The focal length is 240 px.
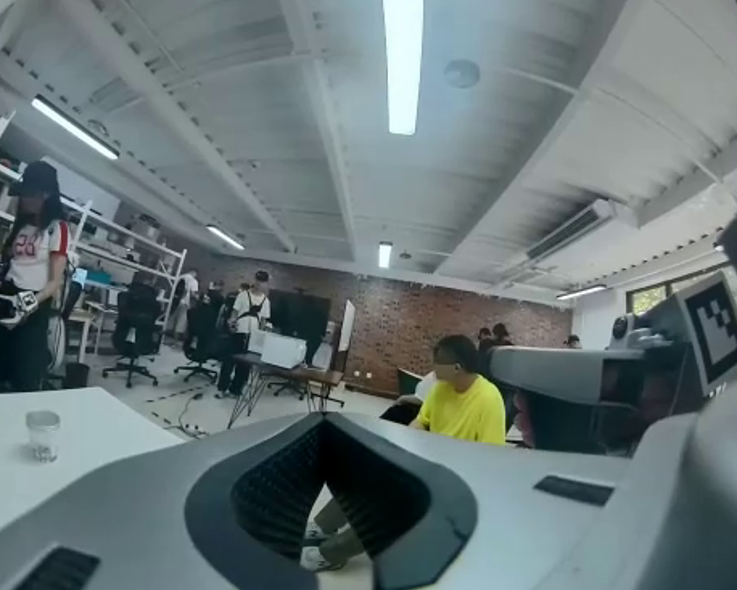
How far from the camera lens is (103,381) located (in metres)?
1.61

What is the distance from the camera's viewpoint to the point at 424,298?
16.994ft

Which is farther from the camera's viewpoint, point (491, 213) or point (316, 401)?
point (316, 401)

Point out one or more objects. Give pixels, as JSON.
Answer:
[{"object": "cup", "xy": [42, 436]}]

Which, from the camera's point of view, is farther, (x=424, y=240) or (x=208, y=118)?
(x=424, y=240)

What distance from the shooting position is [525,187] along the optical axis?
2.34 meters

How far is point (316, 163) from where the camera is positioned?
2470mm

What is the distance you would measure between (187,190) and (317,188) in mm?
2398

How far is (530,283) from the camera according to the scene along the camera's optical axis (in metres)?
4.88

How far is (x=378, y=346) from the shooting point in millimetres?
5037

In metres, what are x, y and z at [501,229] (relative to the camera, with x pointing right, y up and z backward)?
(1.925, 0.919, -3.318)

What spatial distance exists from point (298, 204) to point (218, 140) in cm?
155.6

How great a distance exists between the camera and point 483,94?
1.41 metres

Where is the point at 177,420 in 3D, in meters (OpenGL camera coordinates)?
(-1.706, -1.207, -1.693)

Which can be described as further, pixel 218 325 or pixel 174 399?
pixel 218 325

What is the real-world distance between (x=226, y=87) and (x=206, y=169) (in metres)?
1.57

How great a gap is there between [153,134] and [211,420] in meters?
3.35

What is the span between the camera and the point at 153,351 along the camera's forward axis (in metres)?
2.14
